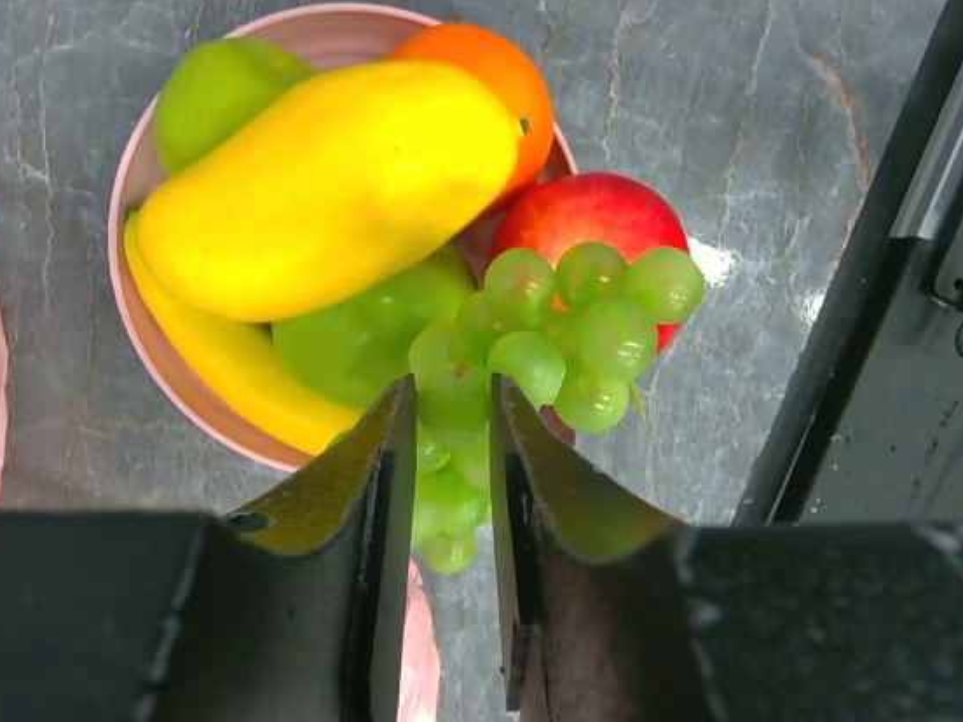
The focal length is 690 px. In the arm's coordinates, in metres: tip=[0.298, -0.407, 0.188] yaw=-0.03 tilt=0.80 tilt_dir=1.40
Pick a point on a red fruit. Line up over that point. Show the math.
Red fruit: at (611, 208)
Where the gripper would land: (448, 384)
Error right in the picture ≈ 0.065 m
Error up in the picture ≈ 0.044 m
Picture right, in the arm's axes = (cos(yaw), sin(yaw)) = (cos(-0.03), sin(-0.03)) = (1.000, -0.030)
Picture up, in the arm's axes = (-sin(yaw), cos(yaw)) = (0.030, 1.000)
Move = error right × picture right + error up × picture up = 0.065 × (1.000, -0.030) + 0.044 × (0.030, 1.000) = (0.066, 0.042) m
New position = tip + move = (0.298, -0.407) + (0.066, 0.042) = (0.364, -0.365) m
Distance to move = √(0.066² + 0.042²) = 0.078 m
Lined up already (within 0.02 m)? 0.078 ≥ 0.02, so no
